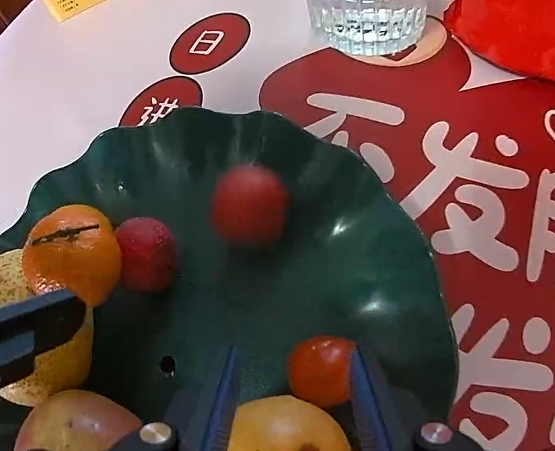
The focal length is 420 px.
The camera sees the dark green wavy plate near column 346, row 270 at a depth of 169 mm.
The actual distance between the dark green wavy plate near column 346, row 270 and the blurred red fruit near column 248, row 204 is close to 49 mm.
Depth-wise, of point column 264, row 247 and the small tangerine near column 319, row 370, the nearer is the small tangerine near column 319, row 370.
